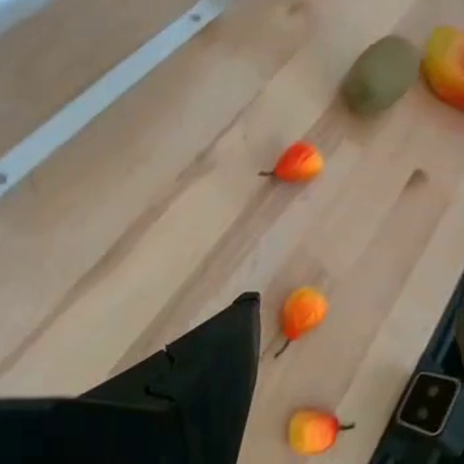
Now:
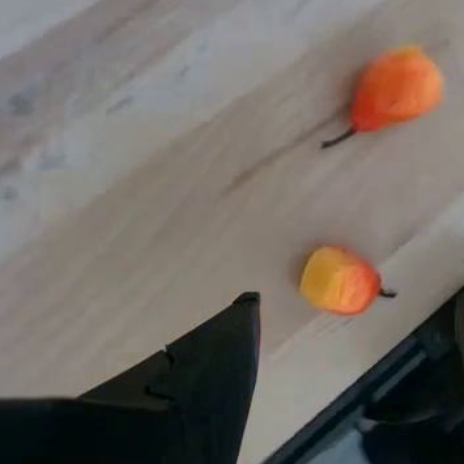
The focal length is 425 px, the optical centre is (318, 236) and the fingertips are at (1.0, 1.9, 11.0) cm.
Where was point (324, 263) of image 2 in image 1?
[298, 424]
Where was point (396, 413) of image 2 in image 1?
out of view
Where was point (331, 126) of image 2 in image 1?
[276, 342]
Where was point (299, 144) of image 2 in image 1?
[261, 361]
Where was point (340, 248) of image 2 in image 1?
[306, 410]
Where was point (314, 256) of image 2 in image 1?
[292, 422]
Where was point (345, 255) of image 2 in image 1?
[309, 413]
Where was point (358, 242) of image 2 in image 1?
[317, 400]
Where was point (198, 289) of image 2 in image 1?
out of view
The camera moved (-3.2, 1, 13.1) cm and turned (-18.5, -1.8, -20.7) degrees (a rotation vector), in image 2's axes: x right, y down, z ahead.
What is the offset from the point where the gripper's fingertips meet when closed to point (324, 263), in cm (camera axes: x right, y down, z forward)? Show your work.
In image 1: (298, 424)
Lens distortion: small
Without the rotation = (298, 424) rotated by (18.5, 1.8, 20.7) degrees = (276, 263)
Parallax in x = 276 − 324 = -48 px
Pixels from centre = 276 − 318 = -42 px
Depth = (focal length × move right − pixels from centre × move ahead) ÷ parallax = (425 × (-3.2) − (-42) × 13.1) ÷ (-48) = (-1360 − (-550.2)) ÷ (-48) = -809.8 ÷ (-48) = 16.9 cm
Right of the camera = (x − centre x) × depth ÷ focal length = (324 − 318) × 16.9 ÷ 425 = 0.2 cm
Down from the camera = (y − centre y) × depth ÷ focal length = (263 − 236) × 16.9 ÷ 425 = 1.1 cm
Offset = (right, down, depth) − fingertips = (0.2, 1.1, 16.9) − (1.0, 1.9, 11.0) = (-0.8, -0.8, 5.9) cm
Between the fingers? no
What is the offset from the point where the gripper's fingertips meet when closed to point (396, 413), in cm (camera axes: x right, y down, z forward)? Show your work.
In image 1: out of view, so can't triangulate
Depth by eye ≈ 20.5 cm
Right of the camera = (x − centre x) × depth ÷ focal length = (396 − 318) × 20.5 ÷ 425 = 3.8 cm
Down from the camera = (y − centre y) × depth ÷ focal length = (413 − 236) × 20.5 ÷ 425 = 8.5 cm
Offset = (right, down, depth) − fingertips = (3.8, 8.5, 20.5) − (1.0, 1.9, 11.0) = (2.8, 6.6, 9.5) cm
Between the fingers? no
